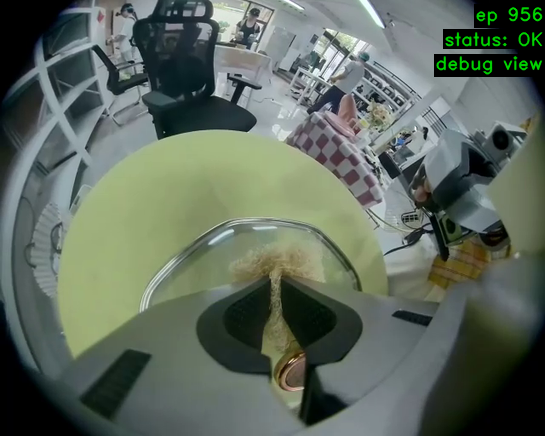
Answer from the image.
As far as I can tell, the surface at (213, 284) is 12 centimetres from the camera.
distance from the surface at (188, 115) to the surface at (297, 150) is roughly 74 centimetres
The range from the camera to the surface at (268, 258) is 12 centimetres.
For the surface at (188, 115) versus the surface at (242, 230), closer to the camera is the surface at (242, 230).
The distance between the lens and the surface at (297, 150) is 27 centimetres.
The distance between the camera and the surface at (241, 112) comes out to 71 centimetres.
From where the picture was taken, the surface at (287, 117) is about 199 centimetres away.
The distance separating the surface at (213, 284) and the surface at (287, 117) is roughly 263 centimetres.
